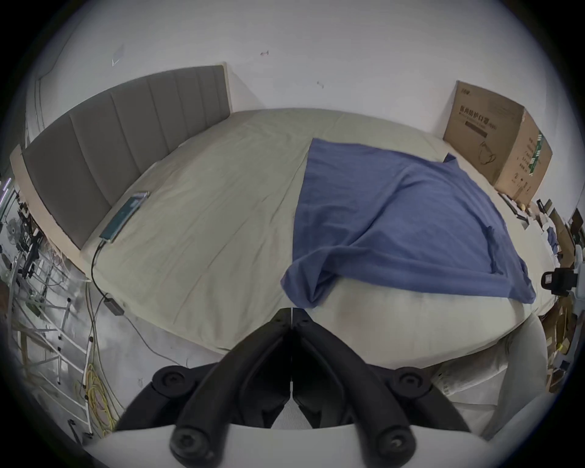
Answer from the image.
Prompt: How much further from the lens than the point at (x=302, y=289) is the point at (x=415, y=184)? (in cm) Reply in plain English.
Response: Something like 16.2 cm.

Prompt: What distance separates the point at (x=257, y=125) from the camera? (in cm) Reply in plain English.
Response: Its depth is about 61.5 cm.

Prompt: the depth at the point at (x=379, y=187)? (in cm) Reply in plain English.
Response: Approximately 31.8 cm.

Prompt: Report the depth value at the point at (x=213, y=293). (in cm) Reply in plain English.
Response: It's 18.0 cm away.

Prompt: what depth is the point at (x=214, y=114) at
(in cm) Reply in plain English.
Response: Around 73.2 cm.

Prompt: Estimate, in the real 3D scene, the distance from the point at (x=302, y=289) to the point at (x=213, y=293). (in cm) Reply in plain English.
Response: Roughly 10.3 cm in a straight line.

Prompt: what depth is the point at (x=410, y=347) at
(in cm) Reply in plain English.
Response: Maybe 13.8 cm.

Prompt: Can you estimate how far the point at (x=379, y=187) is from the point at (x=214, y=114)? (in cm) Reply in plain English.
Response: I get 91.9 cm.

